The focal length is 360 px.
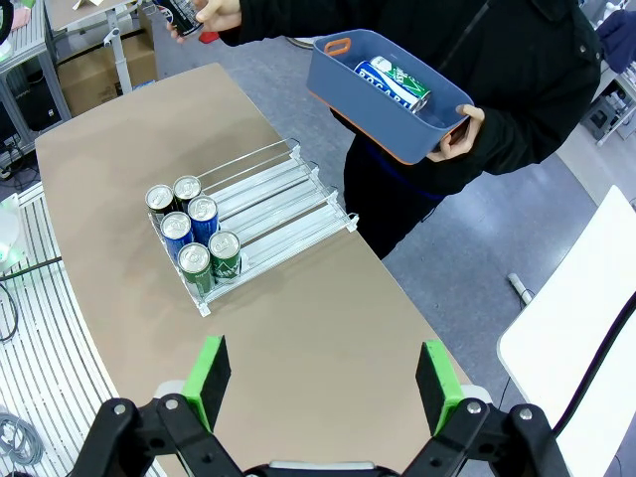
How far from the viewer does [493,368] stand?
1680 millimetres

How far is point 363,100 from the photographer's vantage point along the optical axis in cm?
57.0

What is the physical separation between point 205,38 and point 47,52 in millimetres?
1346

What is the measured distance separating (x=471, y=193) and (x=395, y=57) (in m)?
1.746

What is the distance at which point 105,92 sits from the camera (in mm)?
1689

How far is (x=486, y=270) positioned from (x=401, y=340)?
1.482m

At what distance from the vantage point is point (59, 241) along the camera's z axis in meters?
0.640

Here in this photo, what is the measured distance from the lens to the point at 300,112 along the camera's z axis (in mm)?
2127

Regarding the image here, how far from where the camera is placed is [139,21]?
1743mm

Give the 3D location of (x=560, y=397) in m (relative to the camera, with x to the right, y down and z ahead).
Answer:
(0.621, 0.379, 0.703)

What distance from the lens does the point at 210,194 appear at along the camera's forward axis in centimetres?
76.0

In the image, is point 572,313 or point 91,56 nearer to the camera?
point 572,313

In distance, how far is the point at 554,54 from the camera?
0.510 m

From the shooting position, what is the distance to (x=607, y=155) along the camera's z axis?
2987mm

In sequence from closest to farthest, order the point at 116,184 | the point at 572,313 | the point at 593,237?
1. the point at 116,184
2. the point at 572,313
3. the point at 593,237

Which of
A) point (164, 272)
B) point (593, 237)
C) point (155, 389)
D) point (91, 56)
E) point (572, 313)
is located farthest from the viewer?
point (91, 56)

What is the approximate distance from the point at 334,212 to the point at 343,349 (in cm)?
30.1

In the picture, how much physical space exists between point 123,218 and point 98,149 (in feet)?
0.755

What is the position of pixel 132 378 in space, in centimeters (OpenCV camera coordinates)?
(-33.6, 23.6, 56.6)

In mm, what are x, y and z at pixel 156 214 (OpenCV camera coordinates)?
(-293, -64, 611)

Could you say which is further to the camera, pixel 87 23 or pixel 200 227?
pixel 87 23

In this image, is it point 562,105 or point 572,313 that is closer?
point 562,105

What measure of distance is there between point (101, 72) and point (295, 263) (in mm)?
1738
